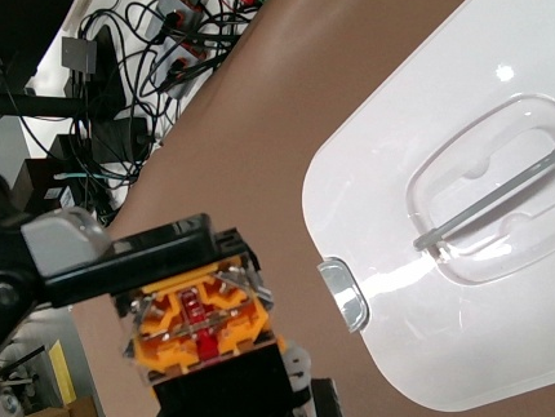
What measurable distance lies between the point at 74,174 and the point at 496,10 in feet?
3.326

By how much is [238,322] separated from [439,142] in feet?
0.883

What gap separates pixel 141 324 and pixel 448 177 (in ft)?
0.911

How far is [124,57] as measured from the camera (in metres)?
0.976

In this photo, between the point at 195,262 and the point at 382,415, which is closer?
the point at 195,262

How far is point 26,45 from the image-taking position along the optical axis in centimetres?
94.3

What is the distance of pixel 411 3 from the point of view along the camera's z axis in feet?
1.715

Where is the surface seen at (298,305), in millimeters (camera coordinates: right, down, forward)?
(29, 133, 680)

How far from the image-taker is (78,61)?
1039 millimetres

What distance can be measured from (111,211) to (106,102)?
9.18 inches

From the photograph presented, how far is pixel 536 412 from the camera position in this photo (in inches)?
18.14

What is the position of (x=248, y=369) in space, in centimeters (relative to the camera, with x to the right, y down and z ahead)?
(-0.7, 4.0, 12.1)

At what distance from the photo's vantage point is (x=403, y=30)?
1.748 ft

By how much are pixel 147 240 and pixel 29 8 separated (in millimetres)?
913

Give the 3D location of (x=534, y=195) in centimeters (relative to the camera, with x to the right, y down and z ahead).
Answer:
(16.0, -0.8, 30.6)

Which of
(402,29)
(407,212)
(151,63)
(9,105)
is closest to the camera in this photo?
(407,212)

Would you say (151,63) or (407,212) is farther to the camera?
(151,63)

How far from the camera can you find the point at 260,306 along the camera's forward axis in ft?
0.401

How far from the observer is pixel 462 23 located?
1.082 feet

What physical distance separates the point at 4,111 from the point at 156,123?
347mm

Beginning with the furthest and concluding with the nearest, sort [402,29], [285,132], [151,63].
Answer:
1. [151,63]
2. [285,132]
3. [402,29]

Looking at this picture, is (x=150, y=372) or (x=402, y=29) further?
(x=402, y=29)

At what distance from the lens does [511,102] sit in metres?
0.312
